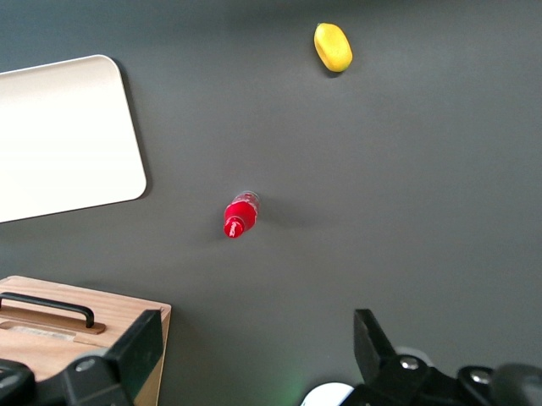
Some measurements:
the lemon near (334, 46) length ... 87 mm.
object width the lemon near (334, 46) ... 53 mm.
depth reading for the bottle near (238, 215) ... 494 mm.
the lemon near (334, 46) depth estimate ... 537 mm.
